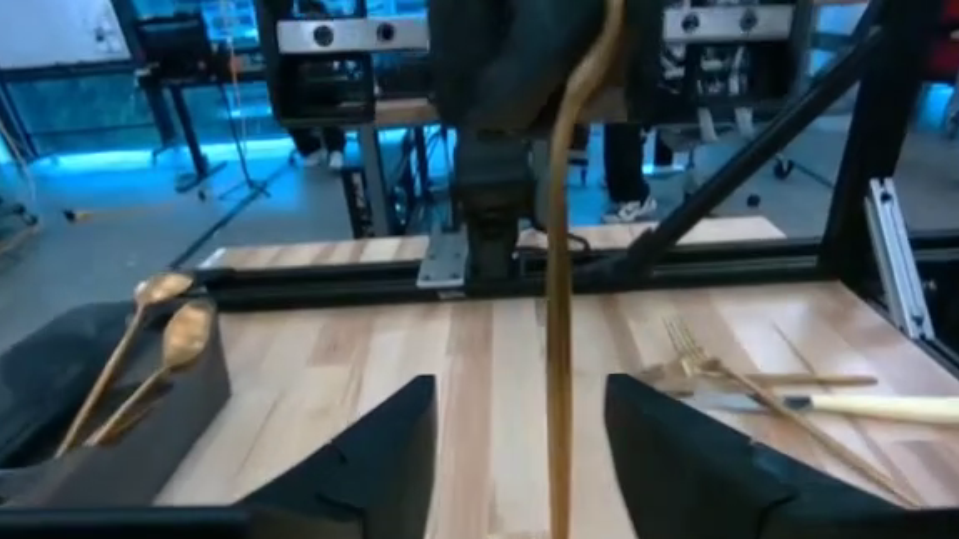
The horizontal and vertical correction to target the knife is 30.6cm right and 14.1cm down.
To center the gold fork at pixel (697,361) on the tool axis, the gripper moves 17.9cm right and 14.4cm down.
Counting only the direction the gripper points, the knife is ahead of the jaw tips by 23.2cm.
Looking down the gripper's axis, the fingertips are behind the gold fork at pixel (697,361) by 31.6cm.
